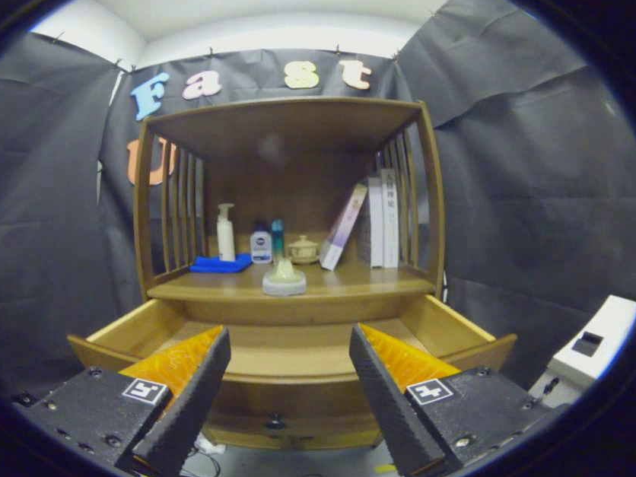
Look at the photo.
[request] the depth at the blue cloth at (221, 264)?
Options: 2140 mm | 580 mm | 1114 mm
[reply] 580 mm
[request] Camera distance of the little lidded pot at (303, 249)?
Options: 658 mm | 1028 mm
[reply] 658 mm
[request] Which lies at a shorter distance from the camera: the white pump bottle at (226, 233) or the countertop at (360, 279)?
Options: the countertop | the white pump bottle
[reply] the countertop
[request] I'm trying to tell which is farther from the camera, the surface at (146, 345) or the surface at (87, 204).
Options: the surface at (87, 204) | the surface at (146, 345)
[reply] the surface at (87, 204)
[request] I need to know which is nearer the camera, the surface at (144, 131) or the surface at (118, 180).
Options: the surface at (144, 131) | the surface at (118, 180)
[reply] the surface at (144, 131)
